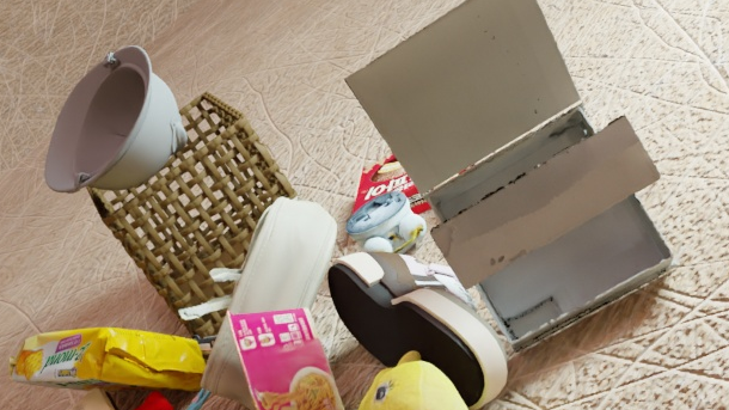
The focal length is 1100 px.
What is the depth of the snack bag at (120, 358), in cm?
135.5
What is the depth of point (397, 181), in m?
1.39
